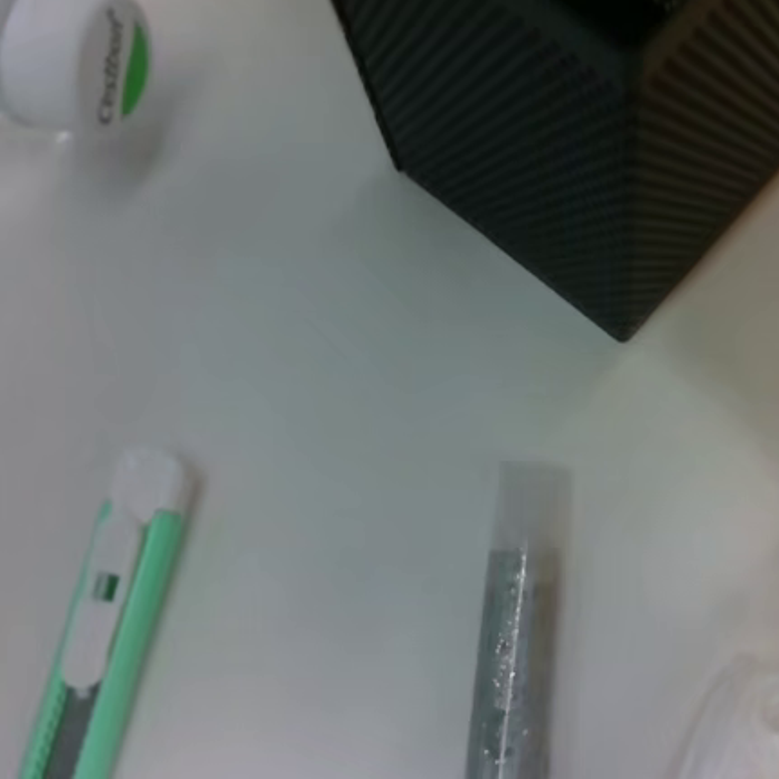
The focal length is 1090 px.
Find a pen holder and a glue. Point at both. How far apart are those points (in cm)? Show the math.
Pen holder: at (582, 76), depth ≈ 15.9 cm
Glue: at (512, 653), depth ≈ 21.6 cm
Gap across the image ≈ 10.0 cm
Depth gap = 21.6 − 15.9 = 5.7 cm
Straight-line distance = √(gap across the image² + depth gap²) = √(10.0² + 5.7²) = 11.5 cm
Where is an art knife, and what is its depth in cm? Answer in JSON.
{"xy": [103, 635], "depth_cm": 22.2}
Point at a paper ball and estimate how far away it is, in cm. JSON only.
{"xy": [756, 725], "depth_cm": 20.7}
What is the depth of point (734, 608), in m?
0.220
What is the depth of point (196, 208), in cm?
25.7
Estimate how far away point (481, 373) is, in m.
0.240
